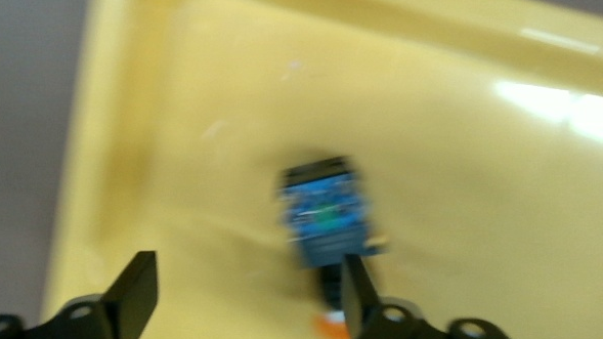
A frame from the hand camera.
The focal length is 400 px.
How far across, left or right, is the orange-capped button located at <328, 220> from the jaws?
Right: 1.3 inches
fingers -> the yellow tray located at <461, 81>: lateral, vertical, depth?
Right: 3.8 inches, up: 3.0 inches, forward: 1.1 inches
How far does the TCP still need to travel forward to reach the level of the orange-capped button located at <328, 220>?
0.3 inches
